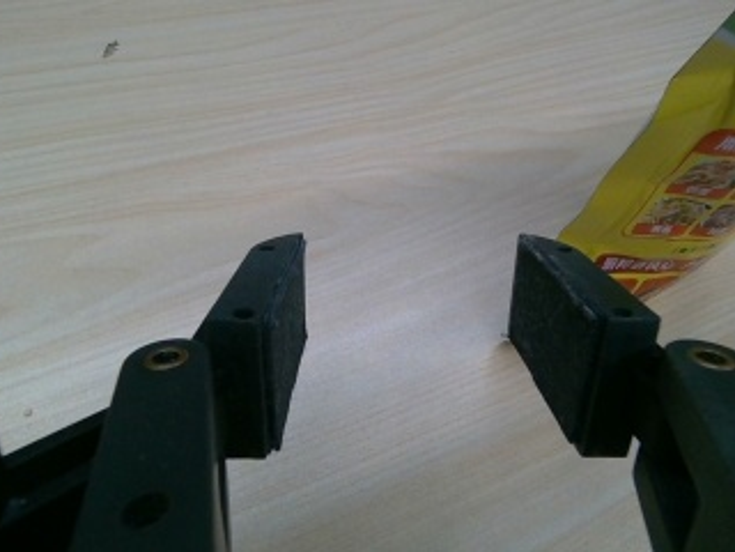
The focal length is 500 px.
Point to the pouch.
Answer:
(731, 162)

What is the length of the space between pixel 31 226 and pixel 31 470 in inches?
5.94

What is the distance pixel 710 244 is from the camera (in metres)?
0.13

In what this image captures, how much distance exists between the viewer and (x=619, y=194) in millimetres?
112

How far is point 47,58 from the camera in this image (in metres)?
0.24

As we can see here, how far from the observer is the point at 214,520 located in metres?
0.05

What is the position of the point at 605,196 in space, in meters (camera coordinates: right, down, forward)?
(0.055, -0.018, 0.114)

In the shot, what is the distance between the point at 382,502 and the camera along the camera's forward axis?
14.1 cm

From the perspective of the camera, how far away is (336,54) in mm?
270

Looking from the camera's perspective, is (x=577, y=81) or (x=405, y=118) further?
(x=577, y=81)

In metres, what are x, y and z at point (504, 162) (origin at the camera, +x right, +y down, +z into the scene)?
(0.064, -0.053, 0.231)

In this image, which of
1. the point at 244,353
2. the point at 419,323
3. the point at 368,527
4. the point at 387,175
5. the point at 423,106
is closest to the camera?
the point at 244,353

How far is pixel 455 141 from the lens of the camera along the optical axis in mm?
236

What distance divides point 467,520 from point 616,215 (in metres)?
0.09

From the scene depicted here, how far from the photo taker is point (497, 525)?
5.49 inches

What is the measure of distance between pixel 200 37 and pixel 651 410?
0.28 m

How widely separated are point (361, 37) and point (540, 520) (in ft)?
0.83

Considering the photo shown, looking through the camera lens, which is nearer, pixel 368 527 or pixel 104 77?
pixel 368 527
